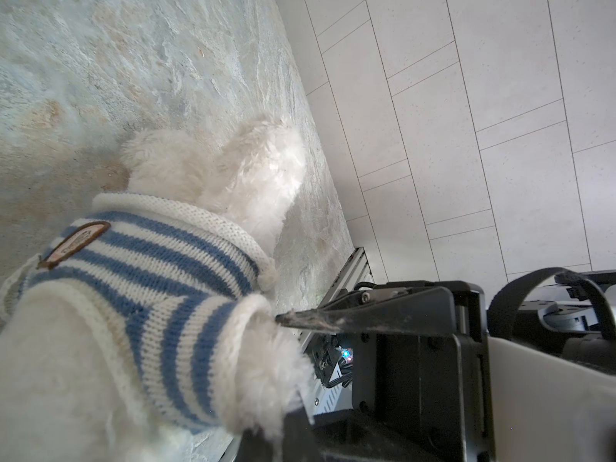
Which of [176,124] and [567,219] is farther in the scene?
[567,219]

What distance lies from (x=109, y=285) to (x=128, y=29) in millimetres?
289

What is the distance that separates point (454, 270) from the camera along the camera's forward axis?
70.1 centimetres

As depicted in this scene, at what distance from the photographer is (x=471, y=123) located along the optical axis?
0.607 meters

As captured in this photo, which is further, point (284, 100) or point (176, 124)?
point (284, 100)

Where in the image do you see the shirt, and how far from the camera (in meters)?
(159, 272), 0.096 meters

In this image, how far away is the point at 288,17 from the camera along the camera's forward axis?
2.193 feet

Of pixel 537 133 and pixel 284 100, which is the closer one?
pixel 284 100

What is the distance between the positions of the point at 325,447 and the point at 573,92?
2.350 ft

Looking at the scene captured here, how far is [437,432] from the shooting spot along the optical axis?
12.0cm

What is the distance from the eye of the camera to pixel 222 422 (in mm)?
70

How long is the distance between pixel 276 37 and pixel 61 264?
0.614 meters

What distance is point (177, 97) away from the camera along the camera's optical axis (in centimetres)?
29.0

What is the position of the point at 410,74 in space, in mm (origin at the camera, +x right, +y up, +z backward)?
(220, 319, -620)

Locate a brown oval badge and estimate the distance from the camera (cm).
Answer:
[78,241], 10.9 cm

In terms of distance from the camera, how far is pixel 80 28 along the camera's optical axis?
0.695ft

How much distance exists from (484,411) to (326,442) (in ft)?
0.231

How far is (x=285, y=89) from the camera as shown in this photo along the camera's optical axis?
549mm

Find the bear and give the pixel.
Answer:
(263, 168)

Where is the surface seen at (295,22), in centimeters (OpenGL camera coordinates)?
(-3.7, 48.1, -66.7)
